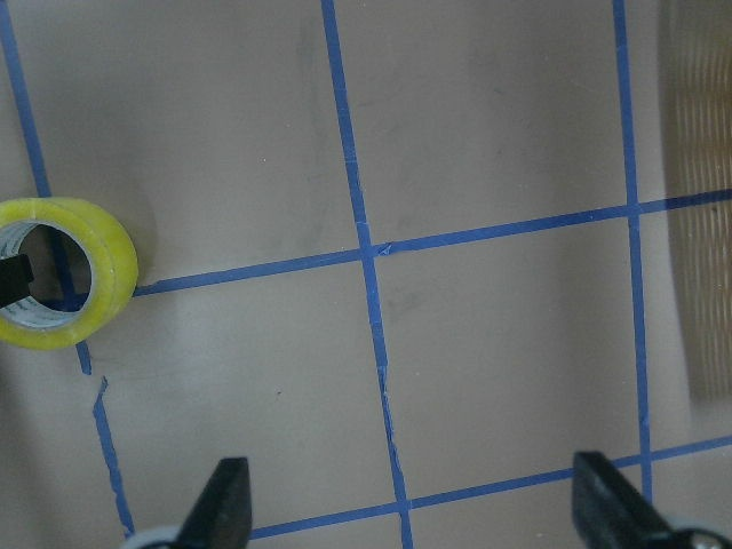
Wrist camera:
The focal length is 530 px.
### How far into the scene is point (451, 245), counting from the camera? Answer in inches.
About 18.0 in.

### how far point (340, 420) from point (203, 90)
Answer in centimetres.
I'd say 29.9 cm.

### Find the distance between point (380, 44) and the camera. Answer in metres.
Somewhere near 0.423 m.

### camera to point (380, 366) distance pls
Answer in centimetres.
Roughly 47.0 cm.

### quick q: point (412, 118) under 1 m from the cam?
yep

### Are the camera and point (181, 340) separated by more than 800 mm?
nope

